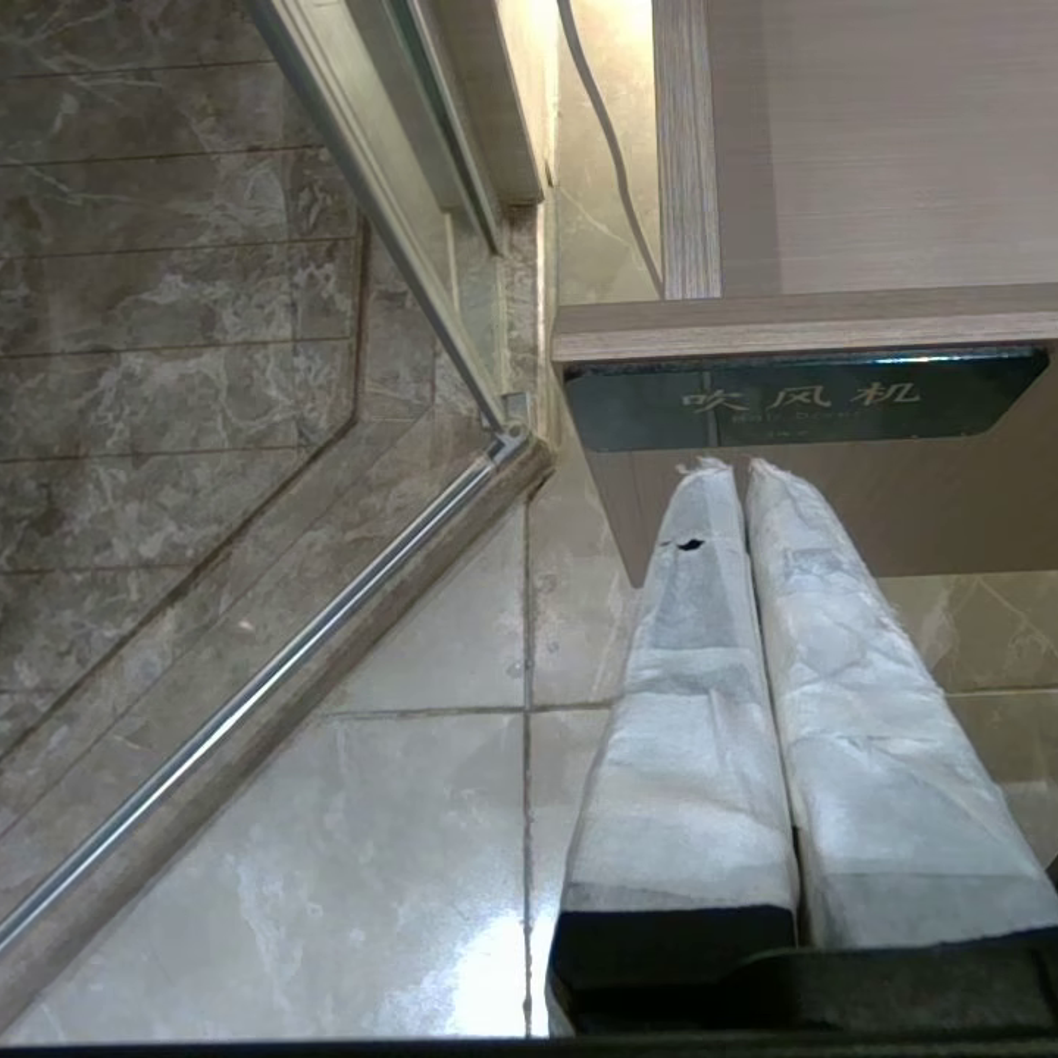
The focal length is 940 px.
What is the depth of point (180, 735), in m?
0.553
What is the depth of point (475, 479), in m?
0.584
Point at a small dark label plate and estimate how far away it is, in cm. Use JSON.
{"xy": [900, 394], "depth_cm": 20.4}
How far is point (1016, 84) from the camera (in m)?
0.409
